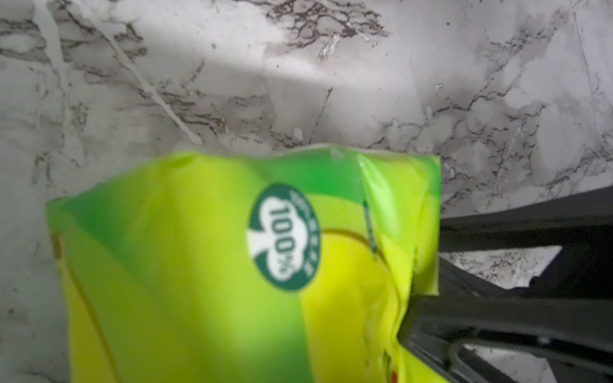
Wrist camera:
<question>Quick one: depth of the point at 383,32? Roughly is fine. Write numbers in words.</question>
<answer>eighteen centimetres</answer>
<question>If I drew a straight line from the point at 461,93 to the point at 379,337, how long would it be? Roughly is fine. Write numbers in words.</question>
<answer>seventeen centimetres</answer>
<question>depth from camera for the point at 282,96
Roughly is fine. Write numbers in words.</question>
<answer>fifteen centimetres</answer>
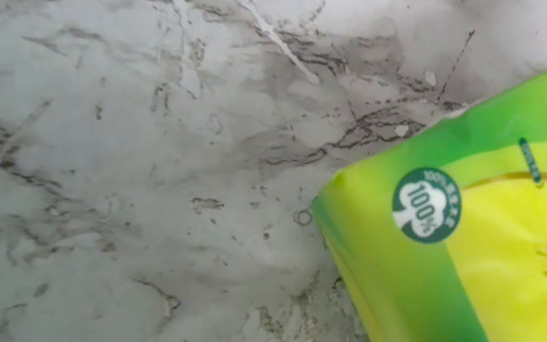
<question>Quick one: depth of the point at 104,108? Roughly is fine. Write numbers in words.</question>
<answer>fifteen centimetres</answer>
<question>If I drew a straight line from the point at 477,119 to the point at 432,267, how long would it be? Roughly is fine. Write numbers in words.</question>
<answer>three centimetres</answer>
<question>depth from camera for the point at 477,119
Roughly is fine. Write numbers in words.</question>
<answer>nine centimetres</answer>
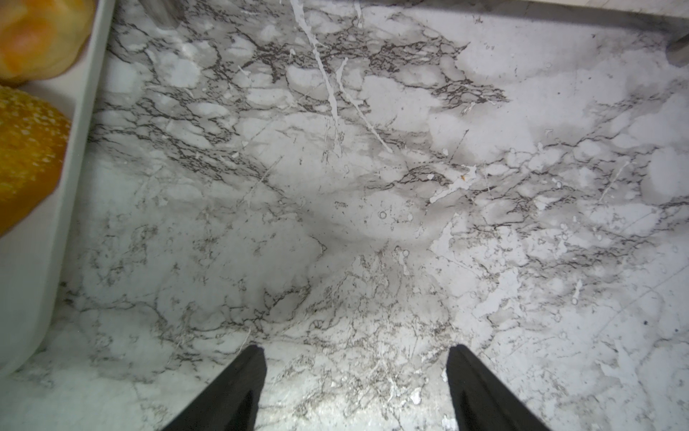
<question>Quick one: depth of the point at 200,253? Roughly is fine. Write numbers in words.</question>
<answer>fifteen centimetres</answer>
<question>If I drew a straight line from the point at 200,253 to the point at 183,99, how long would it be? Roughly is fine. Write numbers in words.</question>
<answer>ten centimetres</answer>
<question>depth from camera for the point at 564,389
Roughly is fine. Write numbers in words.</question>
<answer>seventeen centimetres</answer>
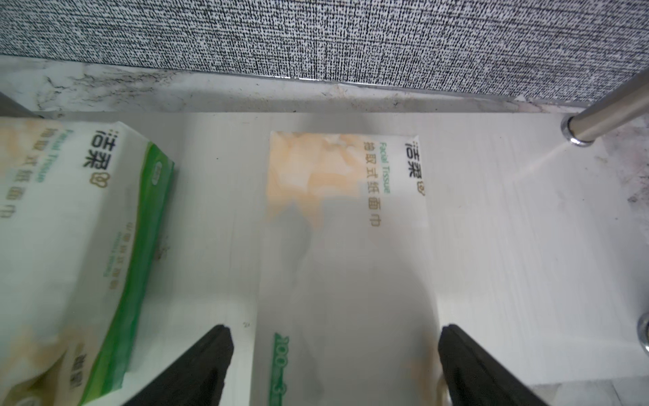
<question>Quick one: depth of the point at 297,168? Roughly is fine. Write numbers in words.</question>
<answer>eleven centimetres</answer>
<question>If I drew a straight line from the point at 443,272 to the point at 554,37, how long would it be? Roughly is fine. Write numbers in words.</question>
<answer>thirty-four centimetres</answer>
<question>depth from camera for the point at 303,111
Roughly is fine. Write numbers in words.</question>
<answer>twenty-seven centimetres</answer>
